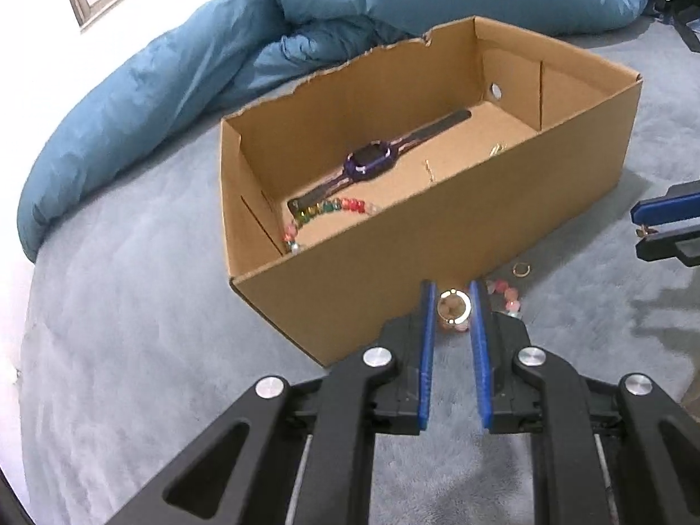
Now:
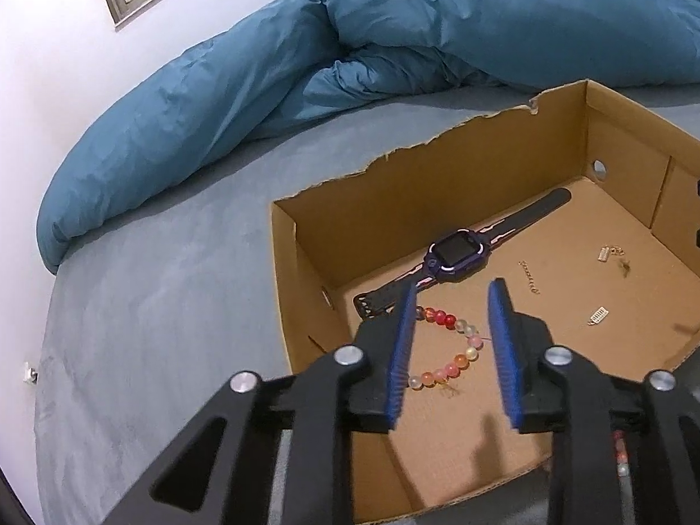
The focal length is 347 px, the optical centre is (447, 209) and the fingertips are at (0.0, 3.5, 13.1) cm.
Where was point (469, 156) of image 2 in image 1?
[377, 82]
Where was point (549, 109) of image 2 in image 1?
[441, 42]
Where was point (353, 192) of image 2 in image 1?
[285, 112]
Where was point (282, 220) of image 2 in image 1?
[229, 133]
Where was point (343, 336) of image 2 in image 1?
[278, 231]
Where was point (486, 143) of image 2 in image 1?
[390, 70]
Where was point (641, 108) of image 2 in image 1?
[523, 31]
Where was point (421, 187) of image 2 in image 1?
[338, 106]
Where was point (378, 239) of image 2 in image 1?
[307, 152]
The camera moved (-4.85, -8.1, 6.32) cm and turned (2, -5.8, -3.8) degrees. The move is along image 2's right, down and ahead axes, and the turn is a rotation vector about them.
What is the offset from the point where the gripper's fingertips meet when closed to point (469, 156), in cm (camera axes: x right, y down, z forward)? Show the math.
Match in image 1: (377, 82)
Lens distortion: too large to triangulate
Estimated depth ≈ 28.3 cm
Right of the camera = (x - centre x) · depth / focal length = (469 - 447) · 28.3 / 347 = 1.8 cm
Down from the camera = (y - centre y) · depth / focal length = (156 - 209) · 28.3 / 347 = -4.3 cm
From the fingertips = (right, down, depth) - fingertips = (1.8, -4.3, 28.3) - (0.0, 3.5, 13.1) = (1.8, -7.8, 15.2) cm
Is that point where the fingertips would close? no
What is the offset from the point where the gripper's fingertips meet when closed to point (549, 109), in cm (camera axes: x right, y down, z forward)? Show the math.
Match in image 1: (441, 42)
Lens distortion: too large to triangulate
Estimated depth ≈ 29.0 cm
Right of the camera ≈ 9.0 cm
Down from the camera ≈ -8.9 cm
From the fingertips = (right, down, depth) - fingertips = (9.0, -8.9, 29.0) - (0.0, 3.5, 13.1) = (9.0, -12.4, 15.9) cm
Is that point where the fingertips would close? no
